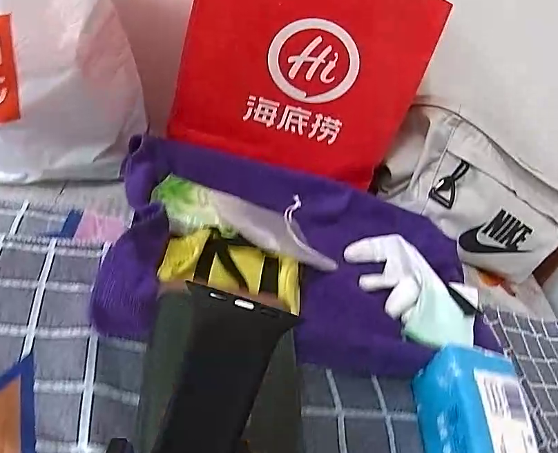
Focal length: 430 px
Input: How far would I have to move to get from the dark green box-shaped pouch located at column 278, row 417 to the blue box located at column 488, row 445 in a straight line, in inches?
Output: Straight line: 6.4 inches.
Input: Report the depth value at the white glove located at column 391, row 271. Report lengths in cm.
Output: Around 38.5 centimetres.
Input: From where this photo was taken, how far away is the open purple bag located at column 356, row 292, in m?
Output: Depth: 0.369 metres.
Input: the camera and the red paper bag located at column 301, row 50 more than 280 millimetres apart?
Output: yes
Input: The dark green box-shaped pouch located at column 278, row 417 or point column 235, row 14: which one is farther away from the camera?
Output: Point column 235, row 14, I'd say.
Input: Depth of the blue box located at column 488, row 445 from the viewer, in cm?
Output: Close to 23.5 centimetres.
